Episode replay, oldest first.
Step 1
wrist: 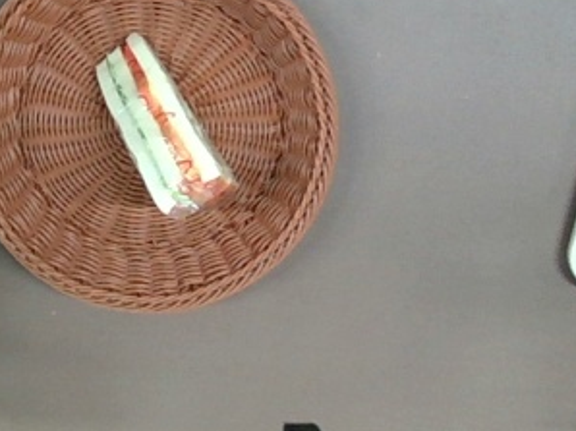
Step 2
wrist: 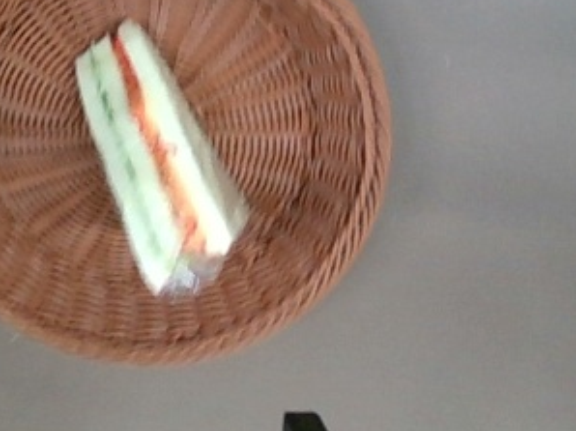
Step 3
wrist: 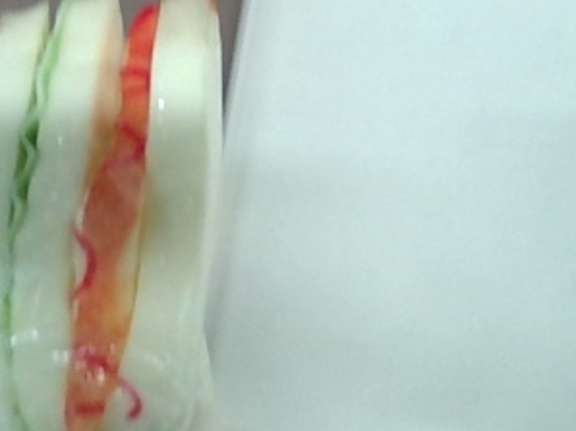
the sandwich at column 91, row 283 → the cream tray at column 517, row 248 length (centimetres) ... 25.6
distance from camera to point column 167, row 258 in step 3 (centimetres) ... 14.5
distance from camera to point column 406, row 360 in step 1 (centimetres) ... 70.7
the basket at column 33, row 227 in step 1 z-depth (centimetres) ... 59.0
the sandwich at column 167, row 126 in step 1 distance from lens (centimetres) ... 52.1
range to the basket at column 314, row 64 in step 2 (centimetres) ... 45.2
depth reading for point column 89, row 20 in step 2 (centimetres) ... 42.8
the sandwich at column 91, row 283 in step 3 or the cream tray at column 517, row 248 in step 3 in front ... sandwich
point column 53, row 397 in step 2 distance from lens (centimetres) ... 55.8
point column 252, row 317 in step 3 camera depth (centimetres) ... 36.5
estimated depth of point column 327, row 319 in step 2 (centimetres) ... 55.8
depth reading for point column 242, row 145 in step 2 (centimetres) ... 47.5
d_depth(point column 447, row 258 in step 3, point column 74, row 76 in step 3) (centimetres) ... 21.0
